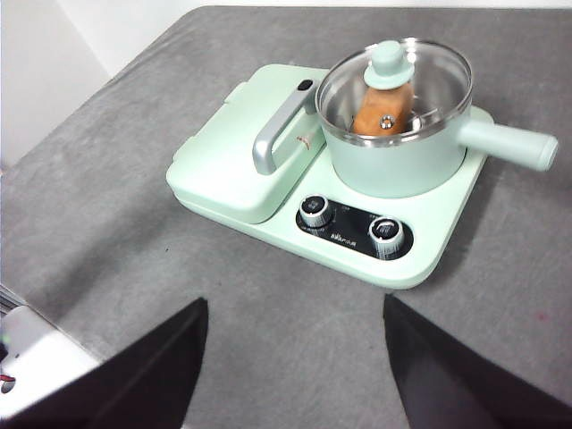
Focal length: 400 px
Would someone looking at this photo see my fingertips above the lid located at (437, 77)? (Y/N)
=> N
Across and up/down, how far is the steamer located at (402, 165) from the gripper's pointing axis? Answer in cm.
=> right 10.8, down 2.8
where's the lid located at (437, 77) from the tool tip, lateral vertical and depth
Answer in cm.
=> right 15.5, up 5.1, forward 35.3
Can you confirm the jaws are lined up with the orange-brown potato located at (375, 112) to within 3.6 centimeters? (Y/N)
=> N
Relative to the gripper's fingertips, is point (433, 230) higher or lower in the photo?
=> higher
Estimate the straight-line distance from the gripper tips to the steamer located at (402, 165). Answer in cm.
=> 30.5
